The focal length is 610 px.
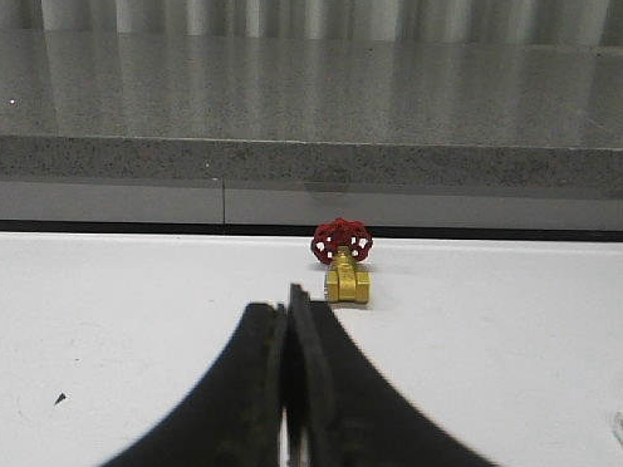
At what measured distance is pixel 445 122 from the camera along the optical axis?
61.3cm

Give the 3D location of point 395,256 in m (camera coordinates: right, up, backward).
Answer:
(0.076, -0.021, -0.569)

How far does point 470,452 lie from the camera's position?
7.3 cm

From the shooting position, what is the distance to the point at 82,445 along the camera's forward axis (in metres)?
0.351

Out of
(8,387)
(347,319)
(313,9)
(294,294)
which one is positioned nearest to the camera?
(294,294)

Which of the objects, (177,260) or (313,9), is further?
(313,9)

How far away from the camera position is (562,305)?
505 millimetres

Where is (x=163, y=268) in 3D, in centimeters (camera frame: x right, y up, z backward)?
(-12.8, -3.0, -53.2)

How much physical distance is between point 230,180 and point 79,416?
261mm

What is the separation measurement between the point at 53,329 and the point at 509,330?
1.100ft

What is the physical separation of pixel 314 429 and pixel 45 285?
471 mm

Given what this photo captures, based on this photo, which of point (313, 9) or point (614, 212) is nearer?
point (614, 212)

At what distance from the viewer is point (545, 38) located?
1.075m

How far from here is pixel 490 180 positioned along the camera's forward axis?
22.68 inches

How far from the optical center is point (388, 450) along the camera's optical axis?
2.82 inches

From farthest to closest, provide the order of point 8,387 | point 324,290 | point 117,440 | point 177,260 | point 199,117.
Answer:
point 199,117
point 177,260
point 324,290
point 8,387
point 117,440

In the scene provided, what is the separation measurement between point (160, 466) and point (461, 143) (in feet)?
1.721

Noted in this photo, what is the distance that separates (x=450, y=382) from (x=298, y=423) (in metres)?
0.334

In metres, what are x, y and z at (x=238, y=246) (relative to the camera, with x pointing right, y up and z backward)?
(-0.069, -0.012, -0.574)

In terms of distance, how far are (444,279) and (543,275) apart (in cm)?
8.8

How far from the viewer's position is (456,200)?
59.2cm

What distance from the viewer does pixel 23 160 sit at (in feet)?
1.791

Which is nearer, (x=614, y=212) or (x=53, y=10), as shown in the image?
(x=614, y=212)
